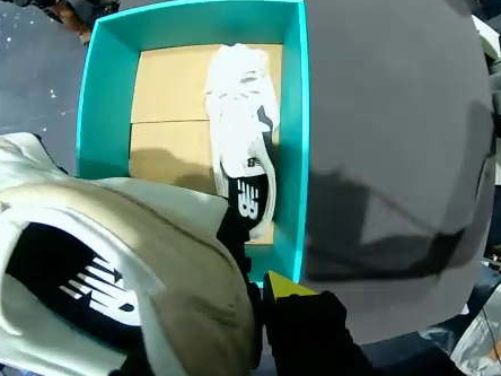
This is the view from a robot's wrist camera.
Can you estimate how wide the shoe at <243, 107> actually is?
Options: 37 mm | 80 mm
=> 80 mm
